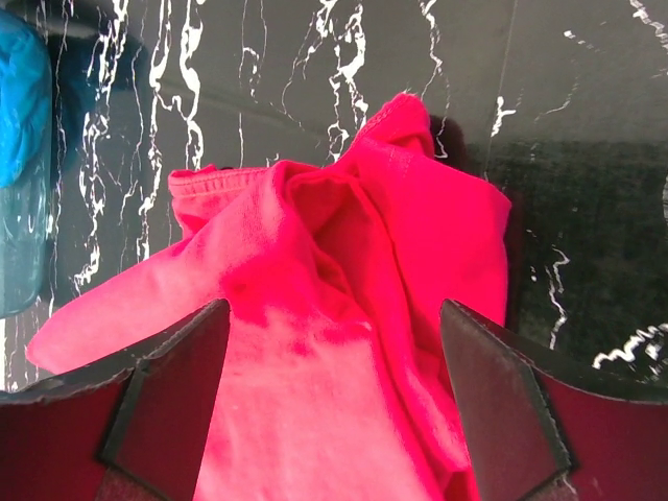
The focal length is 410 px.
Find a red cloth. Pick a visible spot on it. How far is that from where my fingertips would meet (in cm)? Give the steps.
Where the fingertips would meet: at (333, 308), depth ≈ 14.9 cm
Red cloth: at (335, 261), depth ≈ 16.9 cm
Forward = object depth − fingertip depth = 16.9 − 14.9 = 2.0 cm
Right of the fingertips ≈ 0.1 cm
Down from the fingertips ≈ -1.7 cm
Distance = √(forward² + right² + down²) = √(2.0² + 0.1² + (-1.7)²) = 2.6 cm
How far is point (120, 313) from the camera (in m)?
0.16
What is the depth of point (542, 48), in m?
0.16
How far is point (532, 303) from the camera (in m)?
0.17
